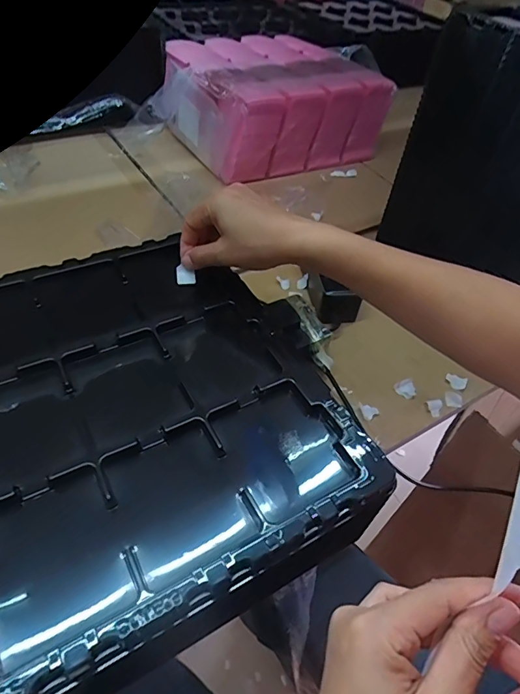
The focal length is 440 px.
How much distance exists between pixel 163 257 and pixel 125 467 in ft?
0.76

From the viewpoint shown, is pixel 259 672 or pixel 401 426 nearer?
pixel 401 426

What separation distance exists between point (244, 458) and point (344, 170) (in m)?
0.64

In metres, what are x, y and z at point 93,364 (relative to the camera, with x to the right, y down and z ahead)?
(-0.141, 0.015, 0.378)

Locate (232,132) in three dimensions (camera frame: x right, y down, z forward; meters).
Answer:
(-0.044, -0.337, 0.700)

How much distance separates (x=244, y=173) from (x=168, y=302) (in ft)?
1.31

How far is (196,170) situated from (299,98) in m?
0.21

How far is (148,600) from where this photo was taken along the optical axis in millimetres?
255

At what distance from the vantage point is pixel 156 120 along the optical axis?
83.6 cm

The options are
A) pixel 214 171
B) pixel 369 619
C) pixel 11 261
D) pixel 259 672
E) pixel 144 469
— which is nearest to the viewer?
pixel 369 619

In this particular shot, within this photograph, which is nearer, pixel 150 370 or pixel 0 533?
pixel 0 533

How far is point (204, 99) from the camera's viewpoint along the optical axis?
72.5 centimetres

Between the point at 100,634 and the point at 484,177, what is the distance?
2.012 ft

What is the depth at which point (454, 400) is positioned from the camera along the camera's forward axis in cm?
50.4

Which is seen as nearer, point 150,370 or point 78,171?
point 150,370

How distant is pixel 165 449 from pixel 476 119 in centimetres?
51.3

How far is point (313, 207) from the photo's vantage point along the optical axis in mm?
719

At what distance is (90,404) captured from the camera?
35.6cm

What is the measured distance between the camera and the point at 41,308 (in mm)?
409

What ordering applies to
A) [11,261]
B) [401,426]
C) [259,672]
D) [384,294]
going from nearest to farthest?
[384,294]
[401,426]
[11,261]
[259,672]

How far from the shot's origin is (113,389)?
14.52 inches

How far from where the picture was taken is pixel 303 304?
1.769 feet

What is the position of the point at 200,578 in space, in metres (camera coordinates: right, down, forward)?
(-0.035, 0.137, 0.265)
